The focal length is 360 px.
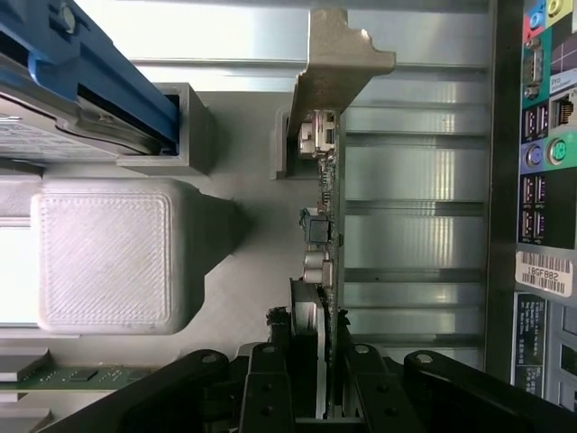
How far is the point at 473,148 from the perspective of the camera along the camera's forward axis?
0.21 meters

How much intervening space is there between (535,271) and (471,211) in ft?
0.15

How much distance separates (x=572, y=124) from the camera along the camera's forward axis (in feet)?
0.52

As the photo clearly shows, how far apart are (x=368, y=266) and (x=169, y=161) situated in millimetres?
125

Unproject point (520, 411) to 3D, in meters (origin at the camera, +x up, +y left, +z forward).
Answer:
(-0.041, -0.050, 0.075)

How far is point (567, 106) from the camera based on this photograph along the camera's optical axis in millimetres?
161

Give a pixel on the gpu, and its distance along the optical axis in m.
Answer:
[323, 225], 0.131 m

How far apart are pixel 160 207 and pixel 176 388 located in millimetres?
50

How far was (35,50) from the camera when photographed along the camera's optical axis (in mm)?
68

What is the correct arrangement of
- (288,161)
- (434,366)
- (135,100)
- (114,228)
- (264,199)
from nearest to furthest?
(114,228), (434,366), (135,100), (288,161), (264,199)

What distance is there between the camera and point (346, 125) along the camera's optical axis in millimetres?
206

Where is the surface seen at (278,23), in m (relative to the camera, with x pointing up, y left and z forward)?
(0.114, 0.005, 0.204)

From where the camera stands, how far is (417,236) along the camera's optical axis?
209mm

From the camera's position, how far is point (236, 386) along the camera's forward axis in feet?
0.32

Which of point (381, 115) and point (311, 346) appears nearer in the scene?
point (311, 346)

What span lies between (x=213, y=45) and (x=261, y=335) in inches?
6.68

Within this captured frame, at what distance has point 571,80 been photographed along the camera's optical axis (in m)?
0.16

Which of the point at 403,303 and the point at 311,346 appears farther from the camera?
the point at 403,303
